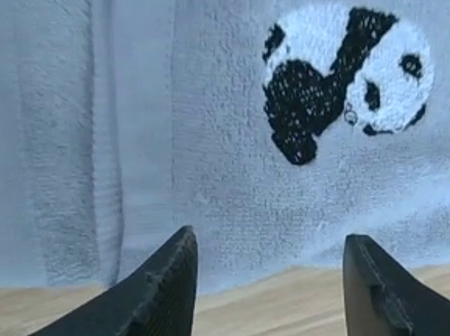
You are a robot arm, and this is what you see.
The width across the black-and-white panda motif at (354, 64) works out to 55 mm.
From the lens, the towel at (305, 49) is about 184 mm away.
